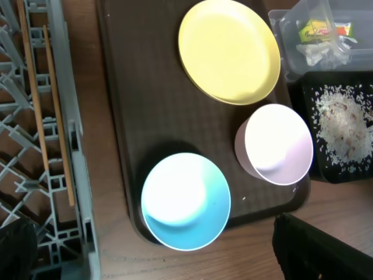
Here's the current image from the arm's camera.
* **forward gripper travel left to the light blue bowl at [186, 201] (inches):** 8.4
* **the light blue bowl at [186, 201] left/right from fingers (inches):** right by 2.1
